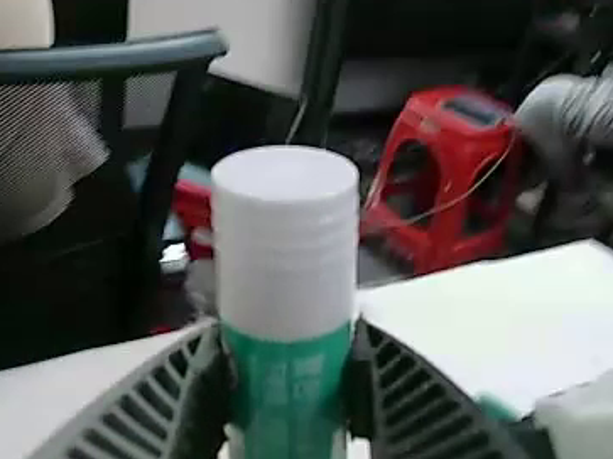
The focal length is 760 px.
(1) Quick one: depth of point (314,451) (meters)?
Solution: 0.13 m
(2) which is deeper point (610,184) or point (561,334)
Solution: point (610,184)
(3) Which is at less depth: point (320,24) or point (191,75)?
Solution: point (191,75)
(4) how far away is point (605,154) from the camera in this shot
(Unit: meters)
Solution: 2.04 m
